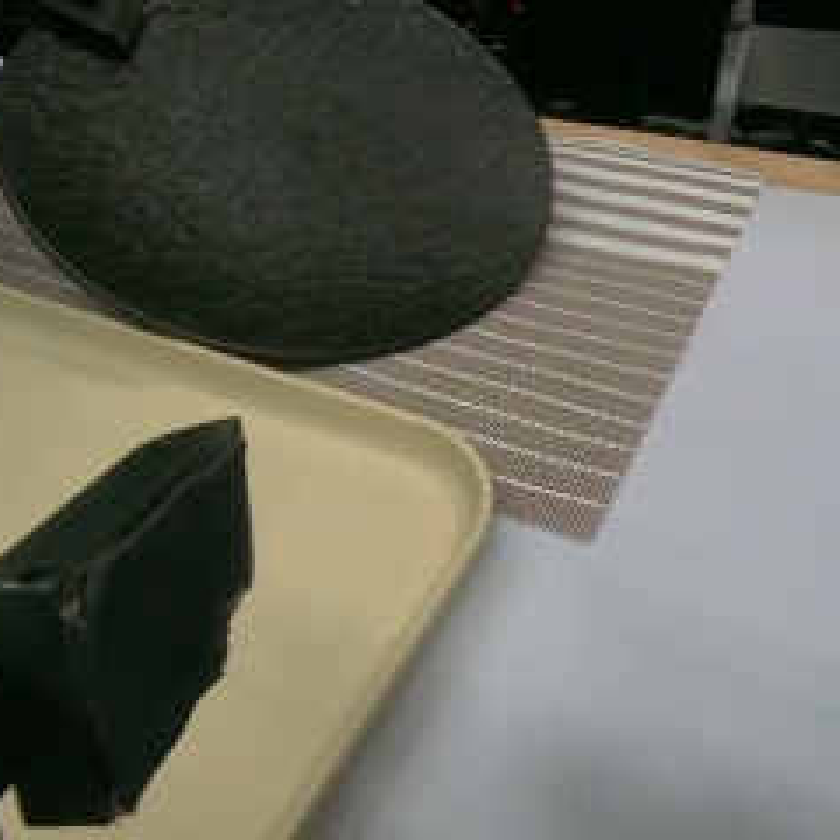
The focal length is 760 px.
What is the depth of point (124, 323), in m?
0.279
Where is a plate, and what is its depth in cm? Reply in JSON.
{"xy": [278, 159], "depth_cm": 30.7}
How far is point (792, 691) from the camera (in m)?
0.167
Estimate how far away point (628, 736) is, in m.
0.160
